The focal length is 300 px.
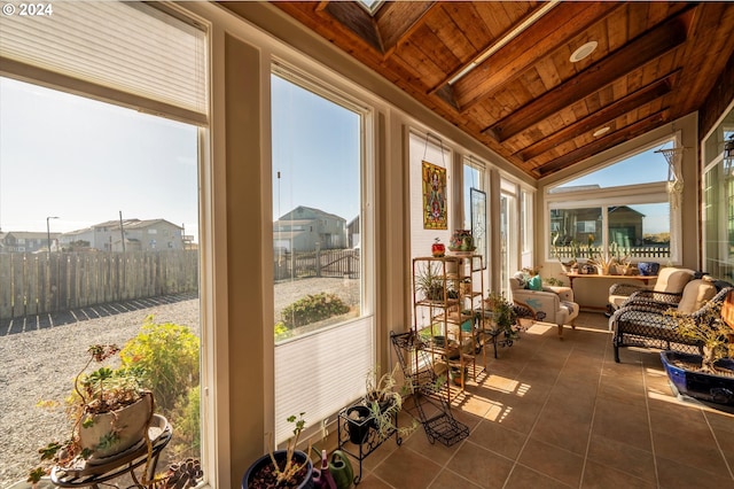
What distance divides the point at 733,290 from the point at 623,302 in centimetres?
180

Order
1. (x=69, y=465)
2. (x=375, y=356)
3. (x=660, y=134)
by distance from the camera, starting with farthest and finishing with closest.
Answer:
(x=660, y=134) > (x=375, y=356) > (x=69, y=465)

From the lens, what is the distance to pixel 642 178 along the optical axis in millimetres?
5312

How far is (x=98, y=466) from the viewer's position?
96cm

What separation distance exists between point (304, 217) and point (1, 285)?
4.18ft

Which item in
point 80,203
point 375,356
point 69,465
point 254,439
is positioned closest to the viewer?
point 69,465

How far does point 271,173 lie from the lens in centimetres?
167

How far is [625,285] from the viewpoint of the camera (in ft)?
16.0

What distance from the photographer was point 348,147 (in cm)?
225

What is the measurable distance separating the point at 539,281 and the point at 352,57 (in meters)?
4.06

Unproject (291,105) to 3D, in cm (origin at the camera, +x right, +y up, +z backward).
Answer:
(-47, 88, -186)

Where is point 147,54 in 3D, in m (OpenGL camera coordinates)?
(-0.95, 0.82, -1.28)

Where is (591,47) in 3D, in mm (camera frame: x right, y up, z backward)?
(2001, 1755, -2635)

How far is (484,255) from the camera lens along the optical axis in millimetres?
4098

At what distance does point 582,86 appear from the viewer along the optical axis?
10.9 feet

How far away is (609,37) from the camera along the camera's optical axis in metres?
2.65

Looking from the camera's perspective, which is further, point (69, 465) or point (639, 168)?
point (639, 168)

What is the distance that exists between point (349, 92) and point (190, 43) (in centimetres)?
106

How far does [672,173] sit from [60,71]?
7.14m

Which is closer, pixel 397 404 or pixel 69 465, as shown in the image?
pixel 69 465

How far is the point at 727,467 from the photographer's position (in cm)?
177

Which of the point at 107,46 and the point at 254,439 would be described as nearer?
the point at 107,46

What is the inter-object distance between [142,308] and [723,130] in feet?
19.1
